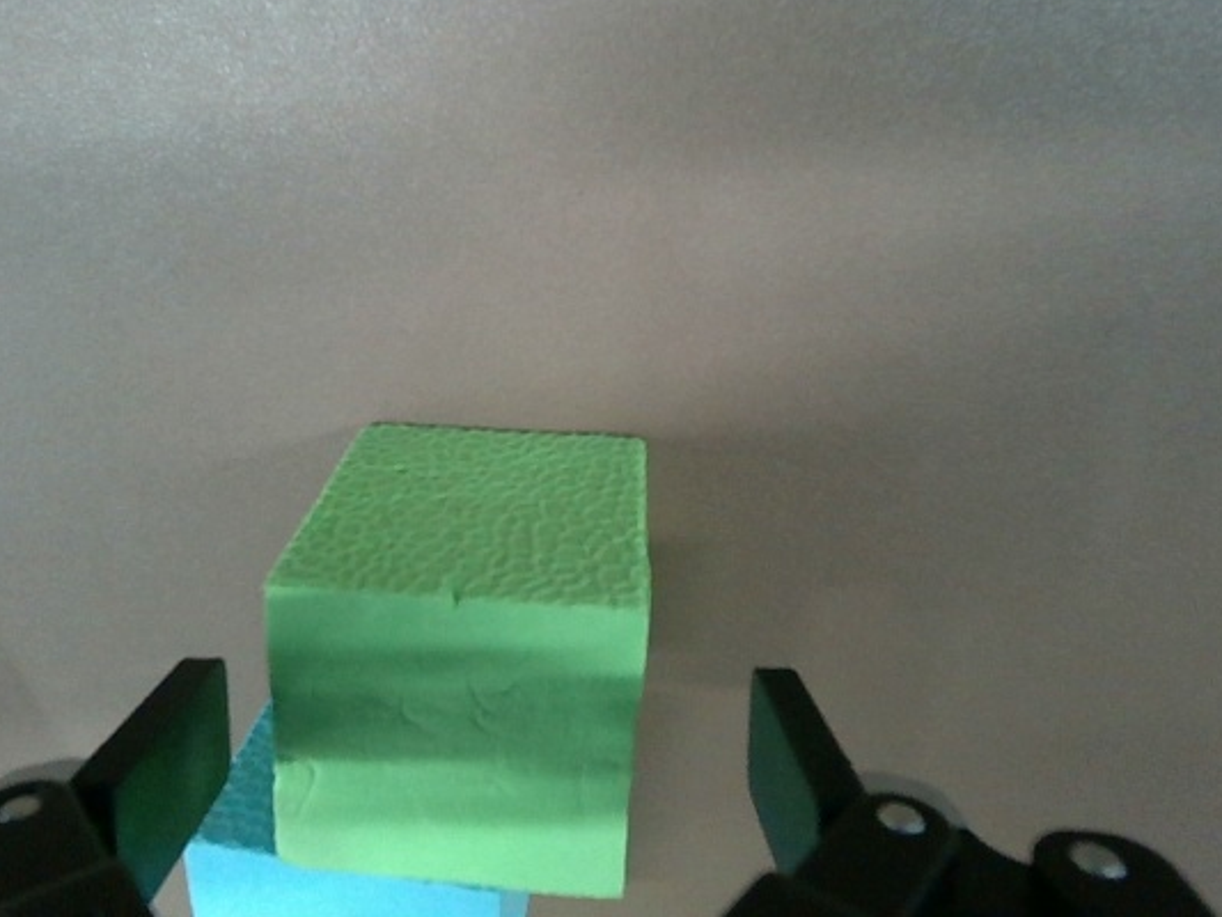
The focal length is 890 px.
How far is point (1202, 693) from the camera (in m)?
0.193
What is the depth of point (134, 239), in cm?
18.1
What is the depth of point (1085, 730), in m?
0.200
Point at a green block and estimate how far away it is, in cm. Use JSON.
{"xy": [459, 677], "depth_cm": 13.8}
